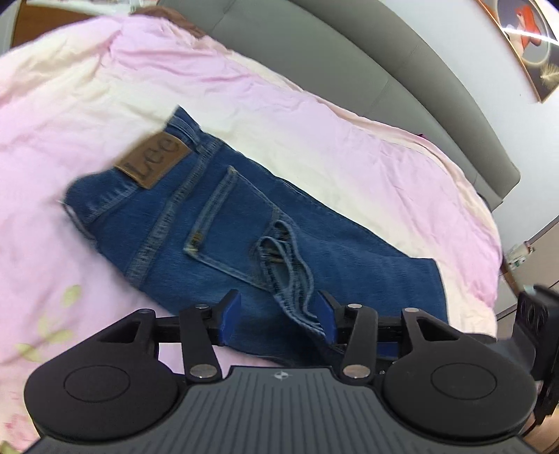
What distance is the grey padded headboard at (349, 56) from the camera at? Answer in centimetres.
75.4 centimetres
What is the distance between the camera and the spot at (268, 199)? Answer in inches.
12.9 inches
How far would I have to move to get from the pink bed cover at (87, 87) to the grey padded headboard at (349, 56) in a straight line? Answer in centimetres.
83.0 centimetres
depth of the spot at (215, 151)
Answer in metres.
0.299 metres
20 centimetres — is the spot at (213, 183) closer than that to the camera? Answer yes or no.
no
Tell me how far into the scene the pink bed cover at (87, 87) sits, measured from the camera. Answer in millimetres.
247 millimetres
